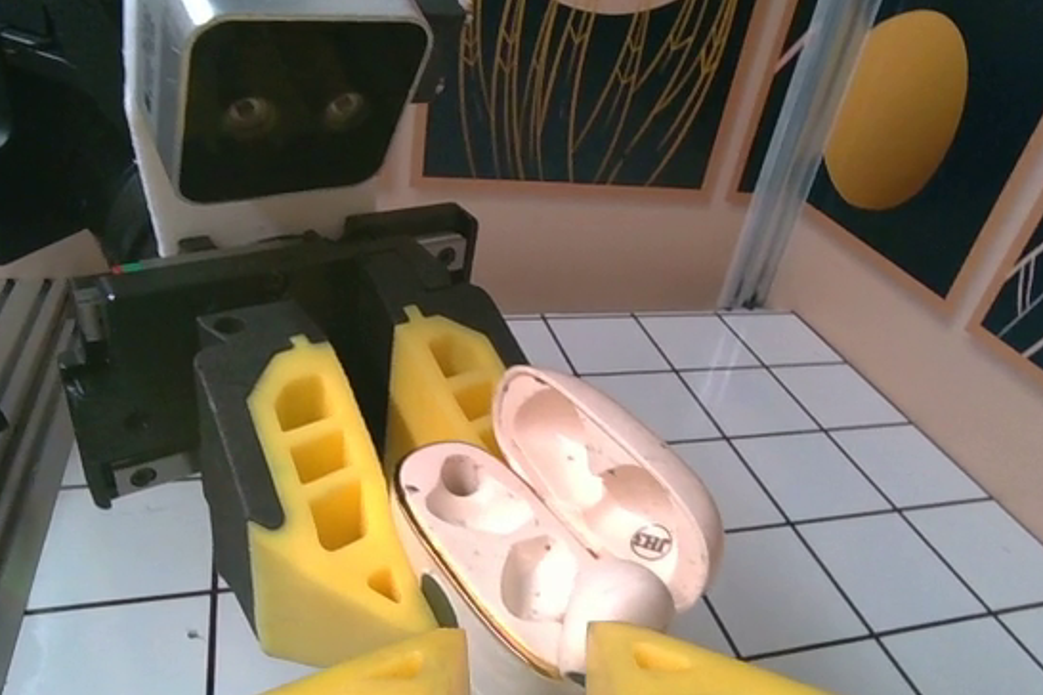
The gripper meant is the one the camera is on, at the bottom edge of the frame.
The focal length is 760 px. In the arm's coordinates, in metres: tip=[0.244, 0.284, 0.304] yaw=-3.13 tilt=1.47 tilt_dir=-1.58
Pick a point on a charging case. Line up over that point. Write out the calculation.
Charging case: at (499, 531)
Going straight down, the gripper lands: below the image
Offset right in the image ≈ -0.003 m
Offset up in the image ≈ 0.033 m
Image right, in the arm's axes = (cos(yaw), sin(yaw)) = (cos(-3.13), sin(-3.13)) = (-1.000, -0.012)
Image up, in the arm's axes = (-sin(yaw), cos(yaw)) = (0.012, -1.000)
Move = offset right × image right + offset up × image up = -0.003 × (-1.000, -0.012) + 0.033 × (0.012, -1.000) = (0.003, -0.033) m
New position = tip + move = (0.244, 0.284) + (0.003, -0.033) = (0.247, 0.251) m
Distance to move = √(0.003² + (-0.033)²) = 0.033 m
Lined up before moving (within 0.02 m)? 0.033 ≥ 0.02, so no
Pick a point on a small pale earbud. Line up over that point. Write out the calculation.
Small pale earbud: at (614, 589)
Going straight down, the gripper lands: below the image
Offset right in the image ≈ 0.012 m
Offset up in the image ≈ 0.013 m
Image right, in the arm's axes = (cos(yaw), sin(yaw)) = (cos(-3.13), sin(-3.13)) = (-1.000, -0.012)
Image up, in the arm's axes = (-sin(yaw), cos(yaw)) = (0.012, -1.000)
Move = offset right × image right + offset up × image up = 0.012 × (-1.000, -0.012) + 0.013 × (0.012, -1.000) = (-0.012, -0.013) m
New position = tip + move = (0.244, 0.284) + (-0.012, -0.013) = (0.232, 0.271) m
Distance to move = √((-0.012)² + (-0.013)²) = 0.018 m
Lined up before moving (within 0.02 m)? 0.018 < 0.02, so yes
